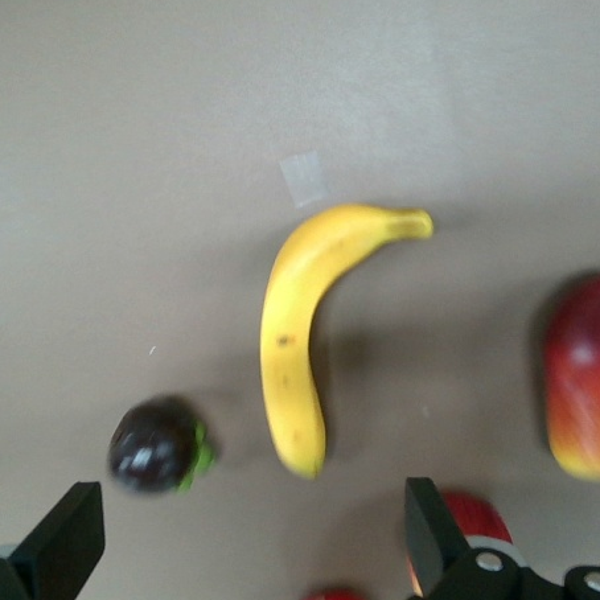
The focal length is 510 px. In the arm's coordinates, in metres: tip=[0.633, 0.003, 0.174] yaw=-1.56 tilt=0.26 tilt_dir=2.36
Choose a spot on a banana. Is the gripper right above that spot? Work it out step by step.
Banana: at (299, 333)
Going straight down, the gripper lands at: (326, 317)
Error right in the picture ~ -0.012 m
Error up in the picture ~ 0.001 m
Picture right, in the arm's axes = (cos(yaw), sin(yaw)) = (cos(-1.56), sin(-1.56)) = (0.011, -1.000)
Picture up, in the arm's axes = (-sin(yaw), cos(yaw)) = (1.000, 0.011)
Move = error right * picture right + error up * picture up = -0.012 * (0.011, -1.000) + 0.001 * (1.000, 0.011) = (0.001, 0.012) m
Goal = tip + move = (0.633, 0.003) + (0.001, 0.012) = (0.634, 0.015) m
Distance to move = sqrt(0.001**2 + 0.012**2) = 0.012 m
Lined up (within 0.02 m)? 0.012 < 0.02, so yes
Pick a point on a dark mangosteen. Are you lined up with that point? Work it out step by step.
Dark mangosteen: at (157, 444)
Going straight down, the gripper lands at: (326, 317)
Error right in the picture ~ -0.104 m
Error up in the picture ~ -0.076 m
Picture right, in the arm's axes = (cos(yaw), sin(yaw)) = (cos(-1.56), sin(-1.56)) = (0.011, -1.000)
Picture up, in the arm's axes = (-sin(yaw), cos(yaw)) = (1.000, 0.011)
Move = error right * picture right + error up * picture up = -0.104 * (0.011, -1.000) + (-0.076) * (1.000, 0.011) = (-0.077, 0.103) m
Goal = tip + move = (0.633, 0.003) + (-0.077, 0.103) = (0.556, 0.106) m
Distance to move = sqrt((-0.077)**2 + 0.103**2) = 0.129 m
Lined up (within 0.02 m)? 0.129 >= 0.02, so no
